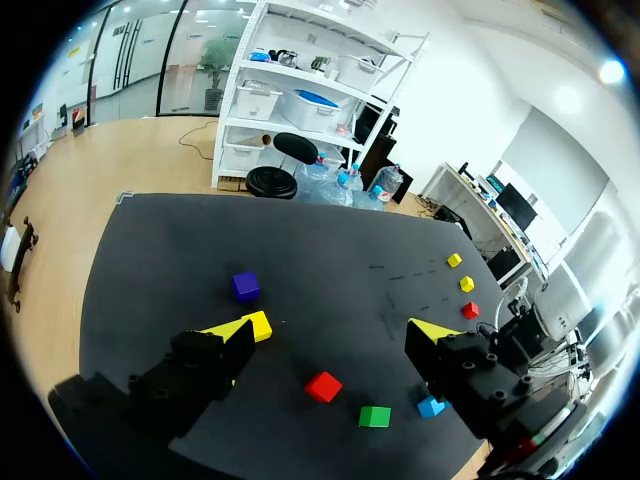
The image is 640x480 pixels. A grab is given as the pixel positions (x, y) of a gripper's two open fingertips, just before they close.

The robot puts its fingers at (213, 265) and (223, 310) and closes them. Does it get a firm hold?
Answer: No

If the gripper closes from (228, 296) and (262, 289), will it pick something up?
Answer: Yes

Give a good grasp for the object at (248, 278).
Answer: [[227, 295], [261, 286]]

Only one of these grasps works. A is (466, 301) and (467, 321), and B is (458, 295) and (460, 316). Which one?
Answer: A

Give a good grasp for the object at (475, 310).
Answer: [[465, 301], [470, 323]]

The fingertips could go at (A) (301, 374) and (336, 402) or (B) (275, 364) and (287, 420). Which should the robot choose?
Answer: A

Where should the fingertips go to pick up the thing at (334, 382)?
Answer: [[304, 374], [334, 399]]

